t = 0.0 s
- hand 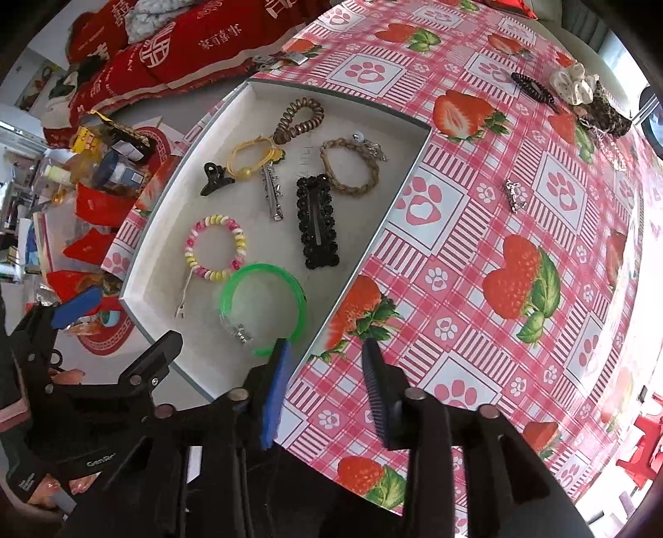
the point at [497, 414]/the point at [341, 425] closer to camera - The point at [497, 414].
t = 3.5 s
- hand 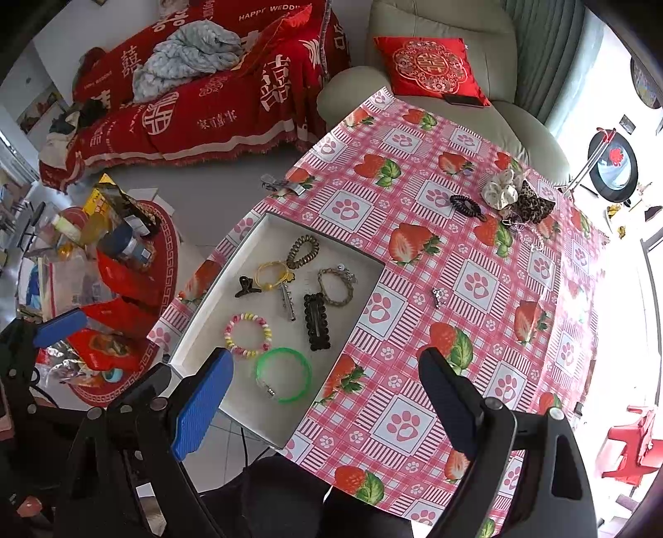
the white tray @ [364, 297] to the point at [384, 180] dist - 23.5 cm.
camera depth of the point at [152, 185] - 122.6 cm.
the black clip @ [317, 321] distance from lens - 35.1 cm.
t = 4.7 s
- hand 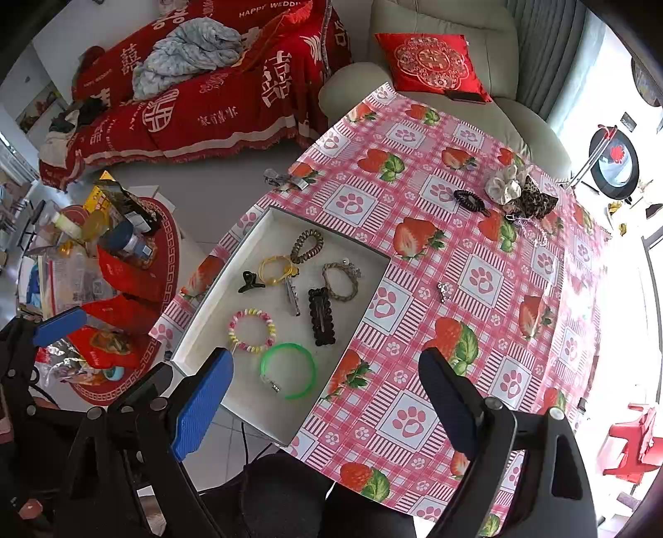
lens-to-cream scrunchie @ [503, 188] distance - 38.2 cm.
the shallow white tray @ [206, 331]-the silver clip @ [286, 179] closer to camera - The shallow white tray.
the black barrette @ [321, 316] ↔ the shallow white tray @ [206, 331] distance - 17.9 cm.
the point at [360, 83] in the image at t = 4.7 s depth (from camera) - 67.1 cm.
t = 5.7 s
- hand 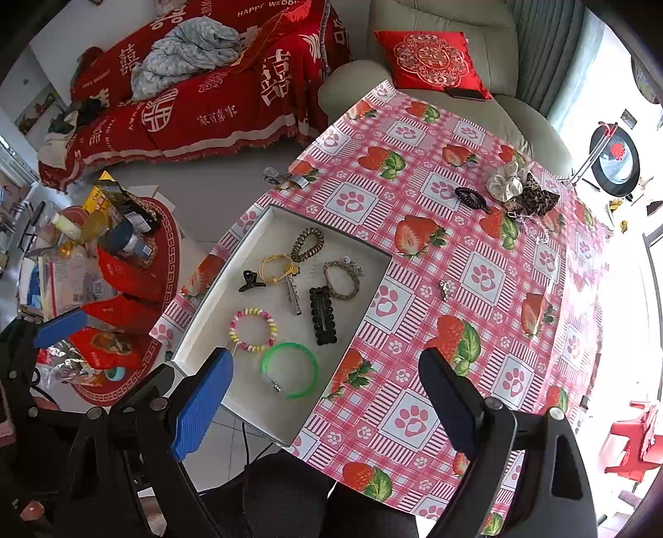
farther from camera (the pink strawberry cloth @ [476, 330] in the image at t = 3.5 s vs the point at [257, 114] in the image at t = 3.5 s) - The point at [257, 114] in the image at t = 3.5 s.
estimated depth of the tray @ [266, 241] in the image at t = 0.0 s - 21.8 cm.
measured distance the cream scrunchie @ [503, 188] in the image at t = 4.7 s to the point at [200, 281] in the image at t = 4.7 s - 57.8 cm.
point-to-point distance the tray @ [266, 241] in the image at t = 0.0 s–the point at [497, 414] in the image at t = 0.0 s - 20.6 cm.
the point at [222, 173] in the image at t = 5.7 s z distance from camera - 116.3 cm.
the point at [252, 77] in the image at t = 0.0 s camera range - 25.2 cm.
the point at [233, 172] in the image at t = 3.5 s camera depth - 117.7 cm.
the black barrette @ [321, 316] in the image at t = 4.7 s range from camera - 34.8 cm.
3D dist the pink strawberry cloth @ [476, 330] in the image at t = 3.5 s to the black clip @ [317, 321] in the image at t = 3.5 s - 24.4 cm.
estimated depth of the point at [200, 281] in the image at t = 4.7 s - 37.9 cm.
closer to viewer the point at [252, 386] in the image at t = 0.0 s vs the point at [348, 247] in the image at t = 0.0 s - The point at [252, 386] in the image at t = 0.0 s.
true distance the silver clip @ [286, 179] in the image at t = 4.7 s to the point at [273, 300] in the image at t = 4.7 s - 24.0 cm.
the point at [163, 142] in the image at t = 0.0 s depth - 54.1 cm.
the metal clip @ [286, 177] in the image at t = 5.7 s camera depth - 44.9 cm.
